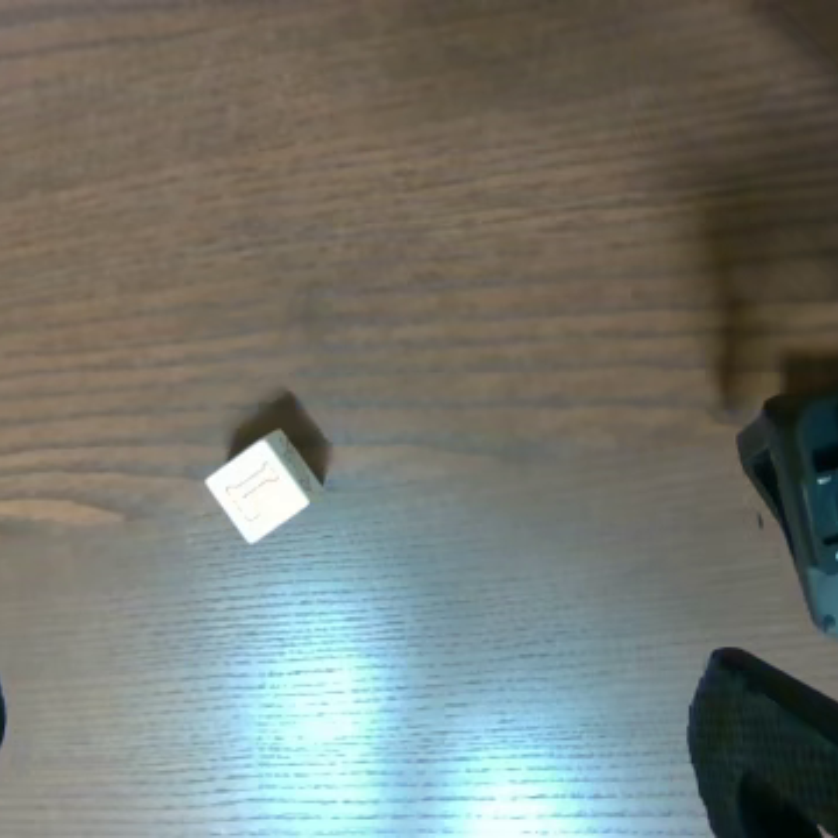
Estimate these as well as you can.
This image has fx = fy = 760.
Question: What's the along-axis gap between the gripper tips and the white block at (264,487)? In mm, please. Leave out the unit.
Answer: 173

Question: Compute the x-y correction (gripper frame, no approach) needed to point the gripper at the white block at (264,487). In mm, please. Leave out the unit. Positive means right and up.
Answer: (-27, -75)

